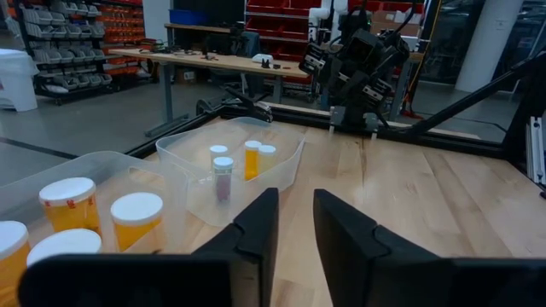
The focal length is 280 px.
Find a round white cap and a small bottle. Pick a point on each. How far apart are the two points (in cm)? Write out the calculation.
Round white cap: at (14, 234), depth ≈ 21.7 cm
Small bottle: at (223, 161), depth ≈ 36.8 cm
Difference in the image plane ≈ 14.9 cm
Depth difference = 36.8 − 21.7 = 15.1 cm
Straight-line distance = √(difference in the image plane² + depth difference²) = √(14.9² + 15.1²) = 21.2 cm
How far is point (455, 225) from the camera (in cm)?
39.4
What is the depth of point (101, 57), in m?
3.609
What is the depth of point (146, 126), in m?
2.847
